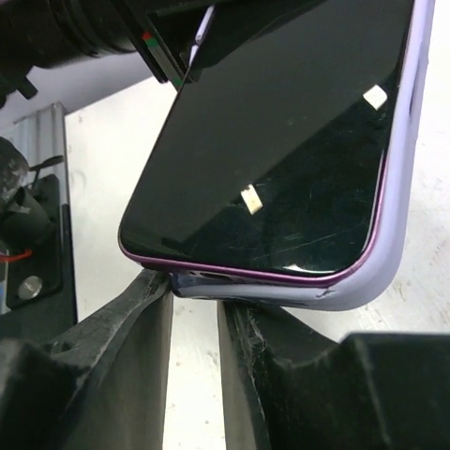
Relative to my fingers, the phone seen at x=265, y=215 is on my right.
